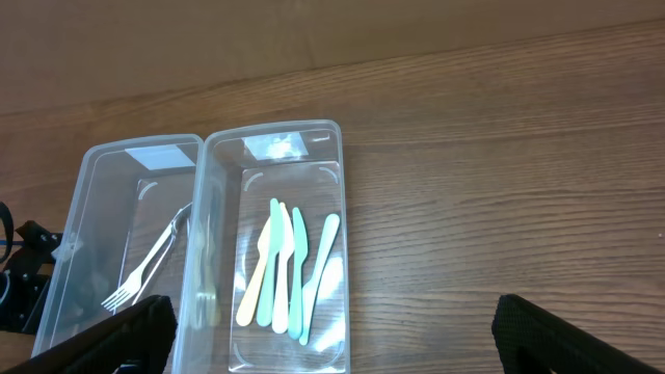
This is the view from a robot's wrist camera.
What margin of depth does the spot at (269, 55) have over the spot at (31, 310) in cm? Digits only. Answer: 14.5
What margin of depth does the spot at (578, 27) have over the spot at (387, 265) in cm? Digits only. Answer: 7.6
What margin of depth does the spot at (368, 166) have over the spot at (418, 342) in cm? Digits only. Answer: 9.6
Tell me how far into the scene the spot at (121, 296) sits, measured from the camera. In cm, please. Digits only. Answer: 49.4
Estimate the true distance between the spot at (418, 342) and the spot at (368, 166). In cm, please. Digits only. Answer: 24.6
